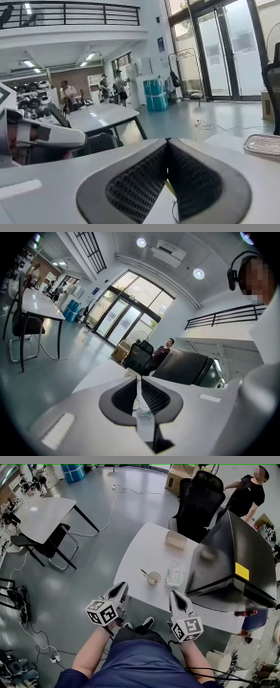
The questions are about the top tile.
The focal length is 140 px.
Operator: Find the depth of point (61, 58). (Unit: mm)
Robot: 6157 millimetres
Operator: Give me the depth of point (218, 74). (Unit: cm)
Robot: 312.8 centimetres
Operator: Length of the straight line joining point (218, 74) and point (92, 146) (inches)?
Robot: 124.0 inches
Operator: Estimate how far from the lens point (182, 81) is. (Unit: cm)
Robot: 423.0 centimetres
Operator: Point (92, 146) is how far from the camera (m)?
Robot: 1.426 metres
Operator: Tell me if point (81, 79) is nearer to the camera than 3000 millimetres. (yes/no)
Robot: no
